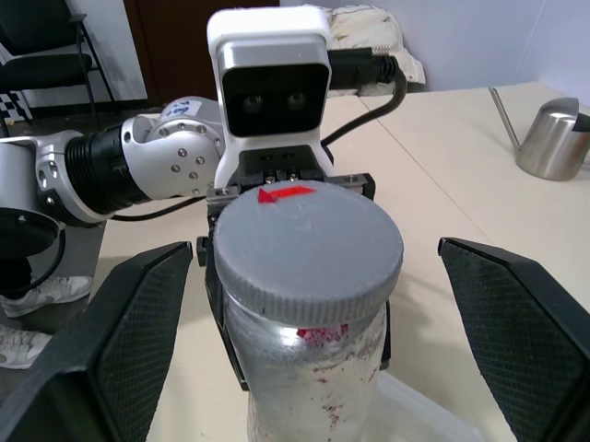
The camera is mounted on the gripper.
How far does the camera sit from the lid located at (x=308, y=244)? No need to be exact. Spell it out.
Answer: three inches
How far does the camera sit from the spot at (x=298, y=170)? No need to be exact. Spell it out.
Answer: six inches
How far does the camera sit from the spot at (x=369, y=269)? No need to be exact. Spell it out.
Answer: three inches
